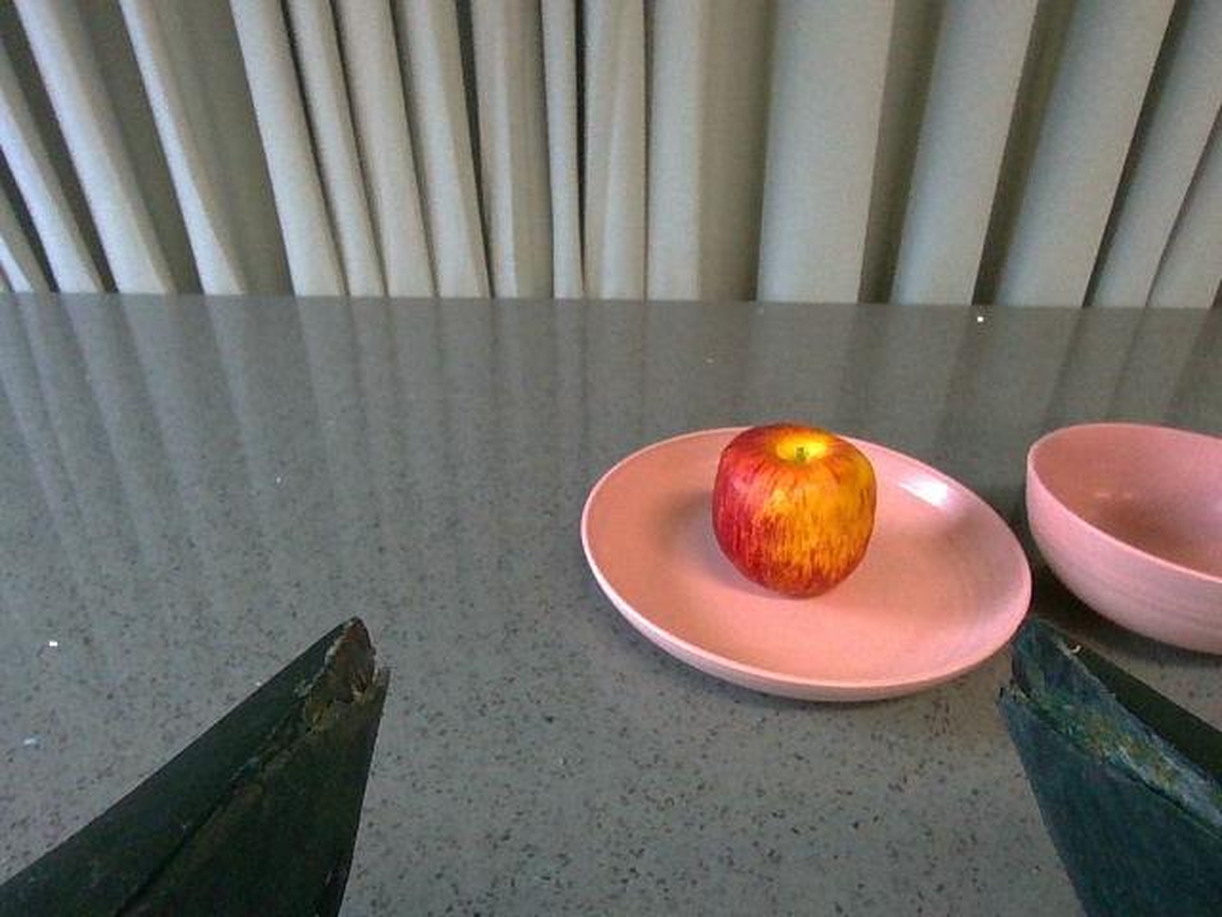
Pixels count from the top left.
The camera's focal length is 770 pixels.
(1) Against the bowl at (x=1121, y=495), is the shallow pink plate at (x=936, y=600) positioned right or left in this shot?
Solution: left
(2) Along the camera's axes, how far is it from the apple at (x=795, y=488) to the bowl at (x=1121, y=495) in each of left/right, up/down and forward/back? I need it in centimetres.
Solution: right by 18 cm, down by 1 cm, forward by 7 cm
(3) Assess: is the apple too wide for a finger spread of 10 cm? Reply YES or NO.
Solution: NO
